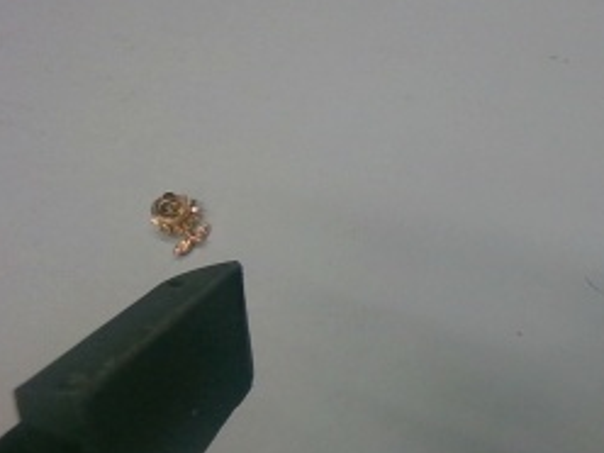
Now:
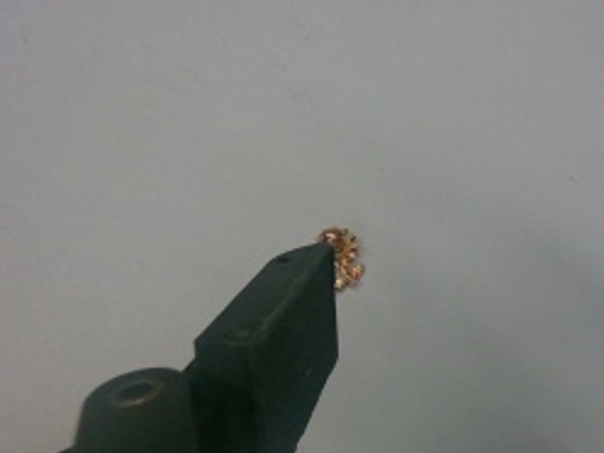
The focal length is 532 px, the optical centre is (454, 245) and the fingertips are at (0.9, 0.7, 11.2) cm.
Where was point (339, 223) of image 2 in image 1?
[177, 191]
